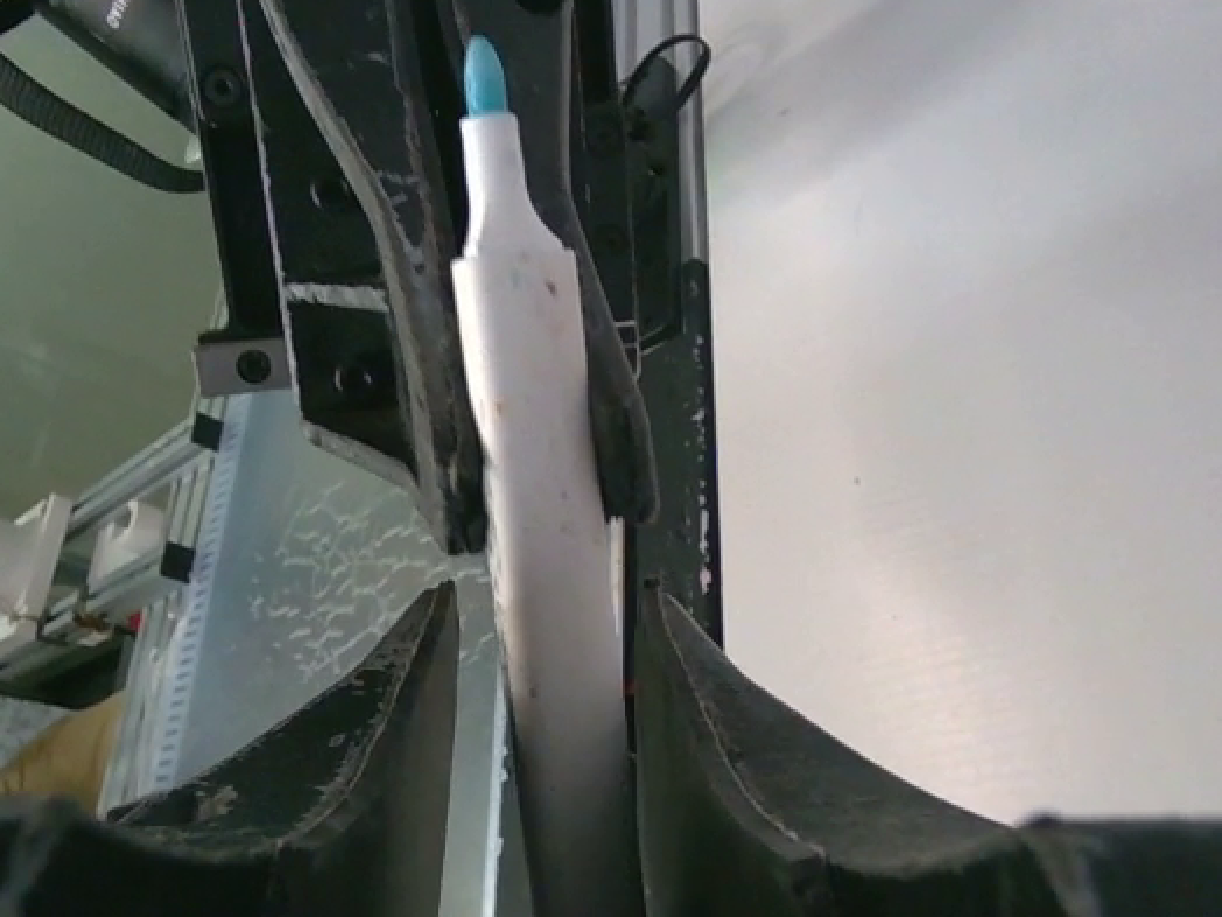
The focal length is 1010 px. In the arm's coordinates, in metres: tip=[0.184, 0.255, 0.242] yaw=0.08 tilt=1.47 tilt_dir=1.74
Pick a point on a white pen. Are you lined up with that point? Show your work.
White pen: at (518, 306)
Going straight down, the gripper lands at: (1088, 843)
Error right in the image: about 0.035 m, after correcting for the viewing angle (in raw pixels, the point is left of the landing spot)
Error up in the image: about 0.011 m
Image right, in the arm's axes = (cos(yaw), sin(yaw)) = (cos(0.08), sin(0.08)) = (0.997, 0.080)
Image up, in the arm's axes = (-sin(yaw), cos(yaw)) = (-0.080, 0.997)
Move = error right * image right + error up * image up = 0.035 * (0.997, 0.080) + 0.011 * (-0.080, 0.997) = (0.034, 0.014) m
Goal = tip + move = (0.184, 0.255) + (0.034, 0.014) = (0.218, 0.269) m
Distance to move = sqrt(0.034^2 + 0.014^2) = 0.037 m
Lined up (within 0.02 m)? 0.037 >= 0.02, so no
